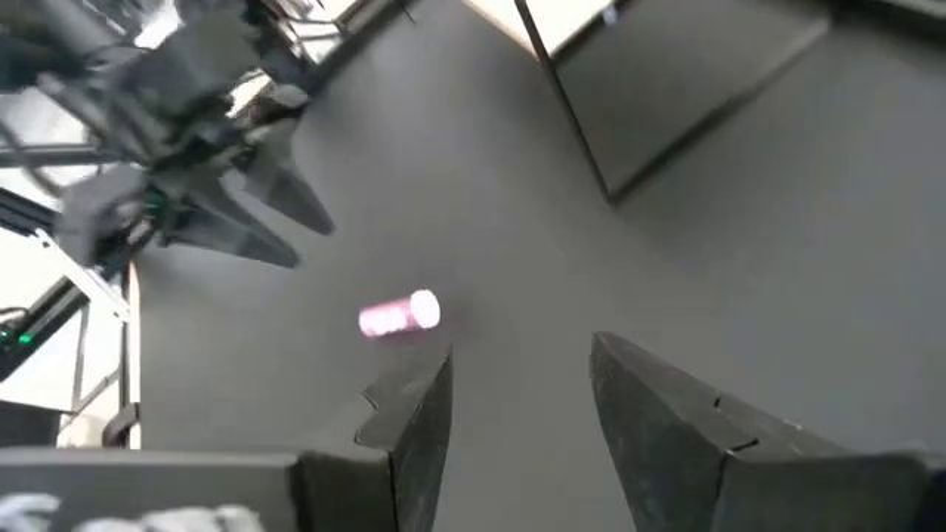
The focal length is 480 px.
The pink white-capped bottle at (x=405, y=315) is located 26 cm from the end effector's fingertips.
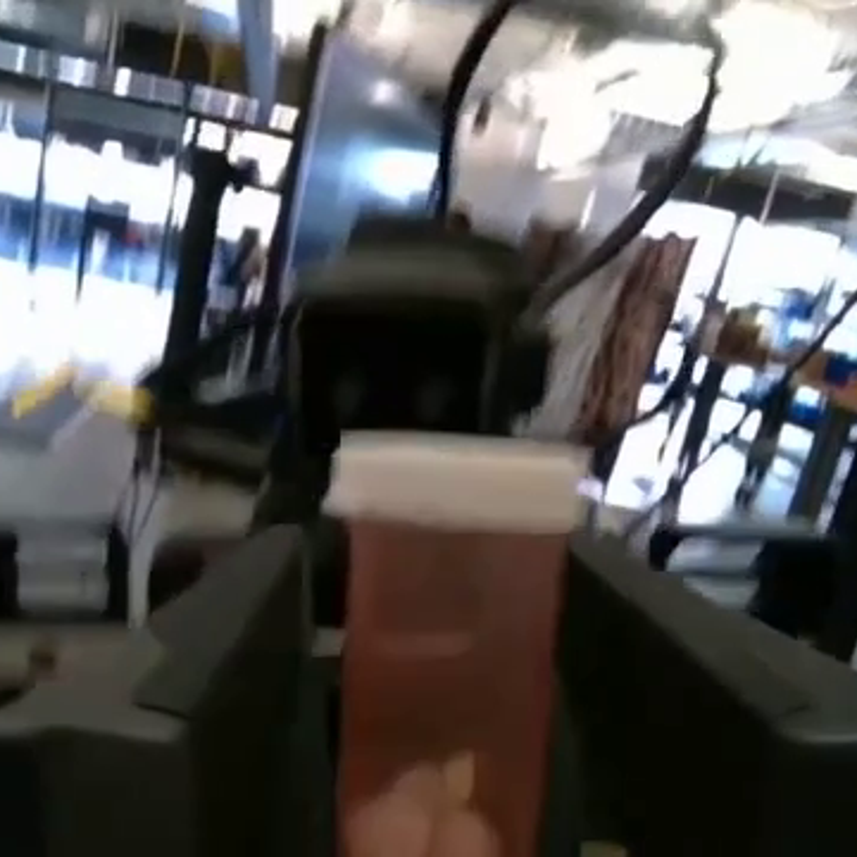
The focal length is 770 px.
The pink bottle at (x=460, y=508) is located 3 cm from the end effector's fingertips.
